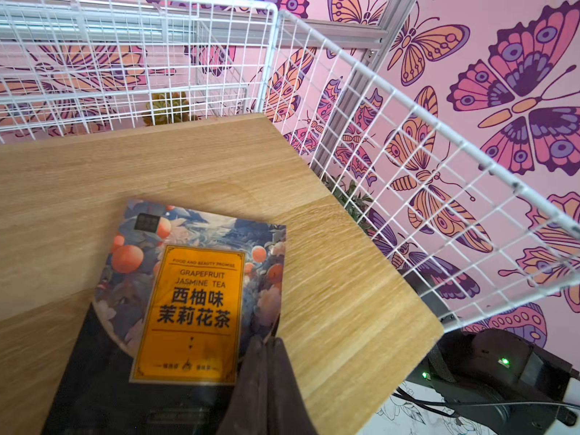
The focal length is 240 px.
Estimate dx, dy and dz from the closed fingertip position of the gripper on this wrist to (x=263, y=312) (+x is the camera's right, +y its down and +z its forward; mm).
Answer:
(-2, -13, 3)

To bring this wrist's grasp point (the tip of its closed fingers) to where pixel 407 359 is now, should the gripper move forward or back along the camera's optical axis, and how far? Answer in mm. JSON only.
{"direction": "forward", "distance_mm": 23}

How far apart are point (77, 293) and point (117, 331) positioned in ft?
0.08

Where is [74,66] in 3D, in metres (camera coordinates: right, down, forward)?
(-0.273, -0.180, 0.282)

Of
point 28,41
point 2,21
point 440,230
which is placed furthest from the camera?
point 440,230

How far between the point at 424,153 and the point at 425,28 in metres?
0.22

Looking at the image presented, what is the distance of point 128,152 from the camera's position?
137 millimetres

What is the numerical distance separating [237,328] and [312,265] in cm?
5.3

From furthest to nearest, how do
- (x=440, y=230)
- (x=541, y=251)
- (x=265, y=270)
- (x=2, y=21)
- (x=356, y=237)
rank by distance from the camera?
(x=440, y=230) → (x=541, y=251) → (x=2, y=21) → (x=356, y=237) → (x=265, y=270)

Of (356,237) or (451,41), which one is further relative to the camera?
(451,41)

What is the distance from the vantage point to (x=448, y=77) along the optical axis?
472 millimetres

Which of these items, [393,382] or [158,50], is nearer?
[393,382]

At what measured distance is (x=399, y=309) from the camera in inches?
5.26

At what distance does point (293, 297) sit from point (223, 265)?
0.04m

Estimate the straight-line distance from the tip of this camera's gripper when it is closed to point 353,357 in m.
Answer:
0.04

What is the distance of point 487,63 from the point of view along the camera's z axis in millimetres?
428

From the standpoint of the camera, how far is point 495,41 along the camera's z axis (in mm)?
414

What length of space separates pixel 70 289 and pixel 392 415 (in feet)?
1.96

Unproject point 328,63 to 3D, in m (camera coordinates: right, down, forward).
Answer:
(0.076, -0.299, 0.508)

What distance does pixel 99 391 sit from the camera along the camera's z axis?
7.2 centimetres

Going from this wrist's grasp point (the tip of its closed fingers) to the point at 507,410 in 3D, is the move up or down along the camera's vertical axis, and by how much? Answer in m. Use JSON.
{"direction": "down", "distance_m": 0.101}

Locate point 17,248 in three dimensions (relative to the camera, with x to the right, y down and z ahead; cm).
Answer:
(-11.2, 1.2, 9.0)

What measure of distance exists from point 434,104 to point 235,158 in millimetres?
495

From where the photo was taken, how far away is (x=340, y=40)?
460 millimetres

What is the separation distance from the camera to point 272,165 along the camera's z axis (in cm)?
17.0

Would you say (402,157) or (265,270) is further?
(402,157)

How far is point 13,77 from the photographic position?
254 mm
